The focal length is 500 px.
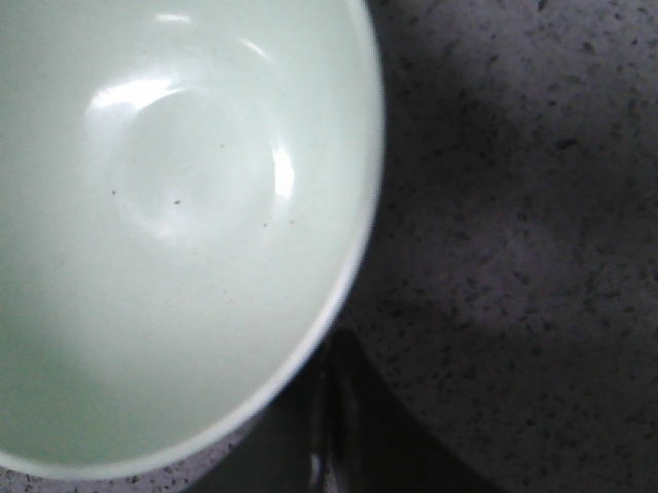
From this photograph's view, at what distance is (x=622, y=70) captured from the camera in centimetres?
12.8

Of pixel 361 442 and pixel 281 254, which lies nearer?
pixel 361 442

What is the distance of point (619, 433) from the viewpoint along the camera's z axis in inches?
4.95

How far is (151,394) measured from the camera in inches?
4.70

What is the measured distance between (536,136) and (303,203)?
0.06 m

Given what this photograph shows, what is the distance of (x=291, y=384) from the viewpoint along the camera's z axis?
0.09 m

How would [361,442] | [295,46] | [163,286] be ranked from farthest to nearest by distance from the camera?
[163,286], [295,46], [361,442]

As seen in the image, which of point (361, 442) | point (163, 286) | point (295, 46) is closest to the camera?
point (361, 442)

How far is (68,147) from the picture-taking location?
0.485ft

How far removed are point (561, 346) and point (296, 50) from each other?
0.10 meters

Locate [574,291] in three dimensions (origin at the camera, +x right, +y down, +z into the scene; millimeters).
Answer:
(63, 14, 129)

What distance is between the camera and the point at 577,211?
0.425 feet

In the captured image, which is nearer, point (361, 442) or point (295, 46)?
point (361, 442)

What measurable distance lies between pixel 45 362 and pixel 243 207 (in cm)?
6.4

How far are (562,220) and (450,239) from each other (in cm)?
2.8

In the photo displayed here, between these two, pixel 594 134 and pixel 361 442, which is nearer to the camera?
pixel 361 442

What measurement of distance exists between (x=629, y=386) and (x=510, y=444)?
3.2cm

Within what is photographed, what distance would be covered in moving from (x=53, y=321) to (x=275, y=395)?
0.265 ft

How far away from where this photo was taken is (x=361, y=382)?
3.51 inches

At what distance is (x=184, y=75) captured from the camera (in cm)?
14.5

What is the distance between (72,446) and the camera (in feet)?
0.35

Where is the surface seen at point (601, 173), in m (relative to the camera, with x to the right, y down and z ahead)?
(0.070, -0.016, 0.129)

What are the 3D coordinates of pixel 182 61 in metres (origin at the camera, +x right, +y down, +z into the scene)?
(-0.040, -0.049, 0.143)
